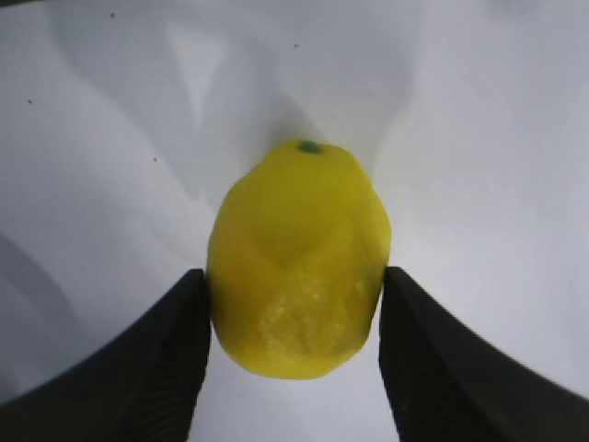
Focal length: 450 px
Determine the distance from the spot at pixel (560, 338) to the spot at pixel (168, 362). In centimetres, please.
Close to 14.2 centimetres.

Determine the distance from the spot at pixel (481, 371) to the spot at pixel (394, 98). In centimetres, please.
Close to 8.0 centimetres.

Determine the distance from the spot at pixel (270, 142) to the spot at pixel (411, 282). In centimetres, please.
Close to 6.0 centimetres.

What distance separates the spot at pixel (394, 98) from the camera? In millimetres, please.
The camera is 130 millimetres from the spot at pixel (394, 98).

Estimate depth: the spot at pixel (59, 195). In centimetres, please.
15.2 centimetres or so.

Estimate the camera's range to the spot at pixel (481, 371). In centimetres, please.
That's 7.3 centimetres.

